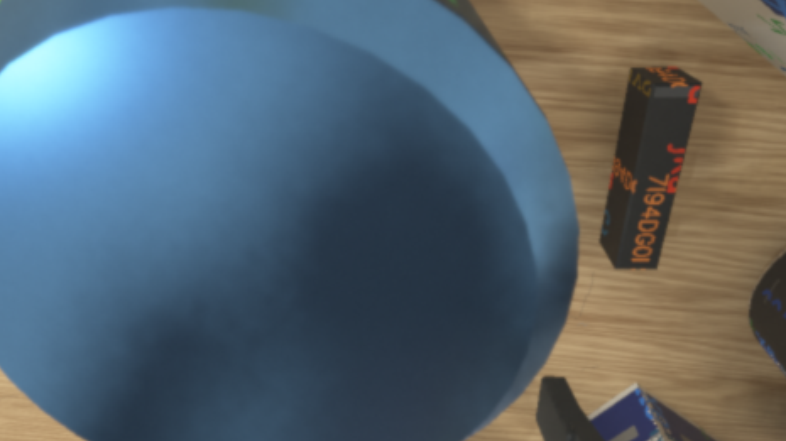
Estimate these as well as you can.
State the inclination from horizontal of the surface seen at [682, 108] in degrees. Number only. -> 0
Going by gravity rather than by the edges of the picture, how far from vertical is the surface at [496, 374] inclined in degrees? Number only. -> 90
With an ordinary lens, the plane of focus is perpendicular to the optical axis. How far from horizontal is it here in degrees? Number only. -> 31
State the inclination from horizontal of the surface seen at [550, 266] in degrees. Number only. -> 45
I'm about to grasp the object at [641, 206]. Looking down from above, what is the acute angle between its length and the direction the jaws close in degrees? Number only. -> 87
